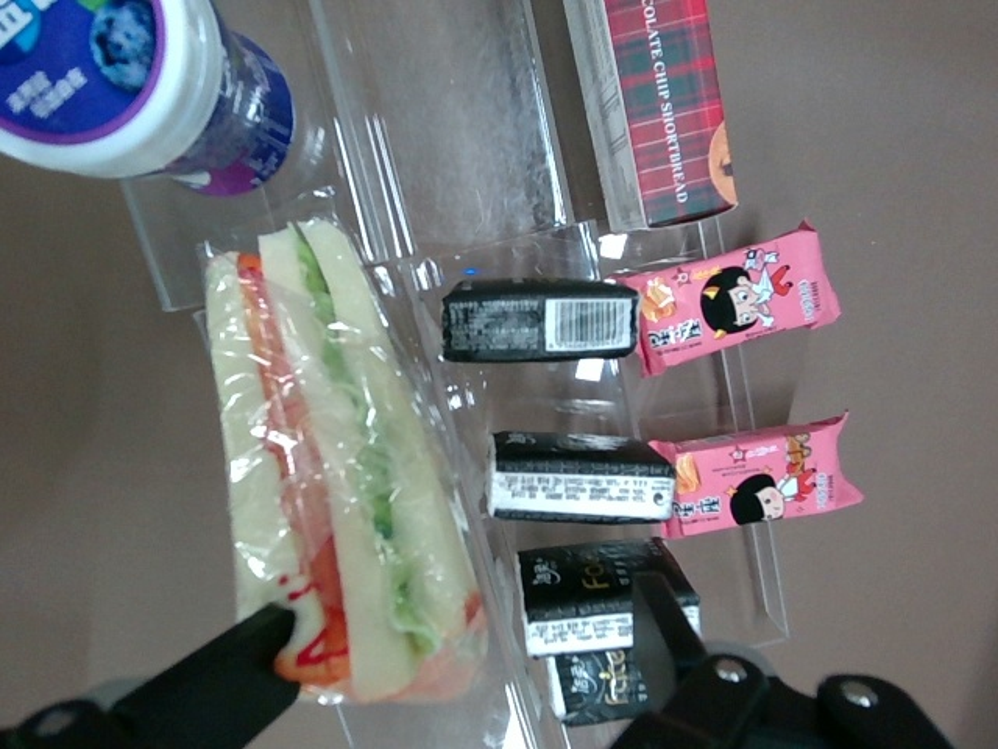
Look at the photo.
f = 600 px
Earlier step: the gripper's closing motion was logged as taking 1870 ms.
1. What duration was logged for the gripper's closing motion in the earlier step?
The logged duration was 1870 ms.
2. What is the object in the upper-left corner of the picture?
It is a container with a white lid and a blue and purple label showing a blueberry.
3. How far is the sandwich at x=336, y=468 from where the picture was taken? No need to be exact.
0.14 m
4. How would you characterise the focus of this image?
The image is somewhat soft and grainy, although the main objects remain recognisable.
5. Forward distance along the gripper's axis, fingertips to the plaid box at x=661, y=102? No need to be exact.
0.10 m
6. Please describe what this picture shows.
A black two-fingered gripper is positioned above clear plastic containers on a brownish surface, surrounded by a wrapped sandwich, small black packages, pink snack packets, a plaid box and a blue-labelled container with a white lid.
